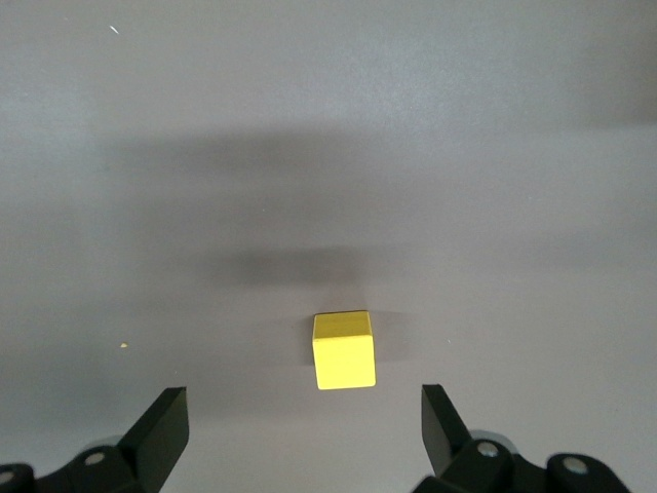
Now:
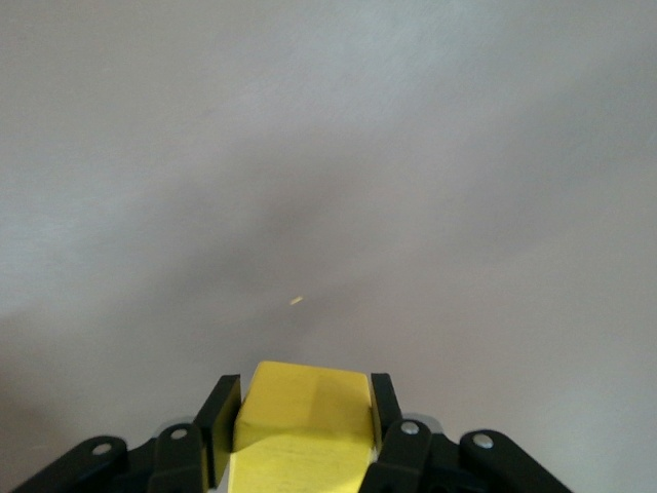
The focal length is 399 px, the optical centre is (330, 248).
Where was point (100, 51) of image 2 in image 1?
[30, 77]
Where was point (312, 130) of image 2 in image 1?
[191, 220]
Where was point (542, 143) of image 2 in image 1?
[372, 308]
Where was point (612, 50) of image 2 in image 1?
[445, 265]
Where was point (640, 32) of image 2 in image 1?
[468, 261]
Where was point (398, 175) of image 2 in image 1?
[250, 284]
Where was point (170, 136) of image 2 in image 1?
[67, 171]
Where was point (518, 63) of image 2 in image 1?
[374, 242]
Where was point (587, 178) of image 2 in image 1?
[398, 348]
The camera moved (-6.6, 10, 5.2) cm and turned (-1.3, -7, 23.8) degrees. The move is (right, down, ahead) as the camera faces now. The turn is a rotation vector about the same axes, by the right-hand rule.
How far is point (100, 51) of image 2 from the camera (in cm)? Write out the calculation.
Match in image 1: (30, 77)
Lens distortion: small
Without the rotation = (30, 77) rotated by (1.3, 7, -23.8) degrees = (57, 198)
Parallax in y = 198 - 51 = 147 px
Pixels from centre = 198 - 248 = -50 px
Depth = (focal length · move down - pixels from centre · move ahead) / parallax = (399 · 10 - (-50) · 5.2) / 147 = (3990 - (-260)) / 147 = 4250 / 147 = 28.9 cm
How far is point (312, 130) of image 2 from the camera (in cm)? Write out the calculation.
Match in image 1: (191, 220)
Lens distortion: small
Without the rotation = (191, 220) rotated by (1.3, 7, -23.8) degrees = (241, 259)
Parallax in y = 259 - 130 = 129 px
Pixels from centre = 259 - 248 = 11 px
Depth = (focal length · move down - pixels from centre · move ahead) / parallax = (399 · 10 - 11 · 5.2) / 129 = (3990 - 57.2) / 129 = 3932.8 / 129 = 30.5 cm
